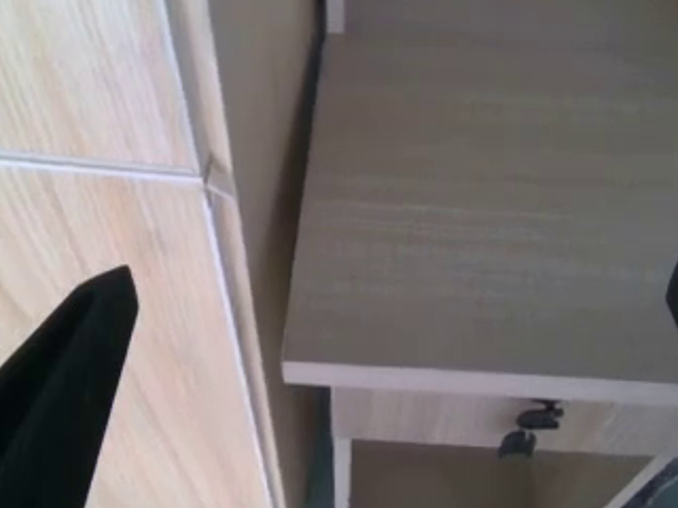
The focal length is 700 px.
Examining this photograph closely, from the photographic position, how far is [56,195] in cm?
37.4

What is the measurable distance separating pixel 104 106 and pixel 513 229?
27.9 centimetres

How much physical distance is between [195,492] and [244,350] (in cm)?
32.1

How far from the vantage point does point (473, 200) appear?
49.7 centimetres

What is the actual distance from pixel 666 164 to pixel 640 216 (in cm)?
6.3

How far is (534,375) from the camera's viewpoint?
0.409 metres

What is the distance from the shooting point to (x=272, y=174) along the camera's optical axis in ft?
1.579

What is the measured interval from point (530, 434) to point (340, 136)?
254mm

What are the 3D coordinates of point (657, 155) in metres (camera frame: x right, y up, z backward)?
(0.236, 0.073, -0.534)

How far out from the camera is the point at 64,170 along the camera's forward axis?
1.174 ft

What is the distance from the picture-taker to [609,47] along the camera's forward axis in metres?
0.616

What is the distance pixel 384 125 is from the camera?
0.542m

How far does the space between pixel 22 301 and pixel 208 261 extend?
148 millimetres

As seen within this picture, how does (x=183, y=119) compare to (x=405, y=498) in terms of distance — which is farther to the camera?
(x=405, y=498)

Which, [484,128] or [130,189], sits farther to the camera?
[484,128]

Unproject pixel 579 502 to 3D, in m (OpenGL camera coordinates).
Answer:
(0.264, -0.276, -0.760)

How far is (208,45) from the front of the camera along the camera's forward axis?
31.3 cm

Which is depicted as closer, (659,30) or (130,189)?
(130,189)

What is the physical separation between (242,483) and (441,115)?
40.9 centimetres

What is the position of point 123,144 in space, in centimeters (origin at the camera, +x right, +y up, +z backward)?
(-10.5, 5.2, -34.1)

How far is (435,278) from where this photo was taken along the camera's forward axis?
1.483 feet

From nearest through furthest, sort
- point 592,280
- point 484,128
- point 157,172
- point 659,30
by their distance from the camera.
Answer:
1. point 157,172
2. point 592,280
3. point 484,128
4. point 659,30

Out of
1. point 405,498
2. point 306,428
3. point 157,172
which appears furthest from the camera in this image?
point 405,498
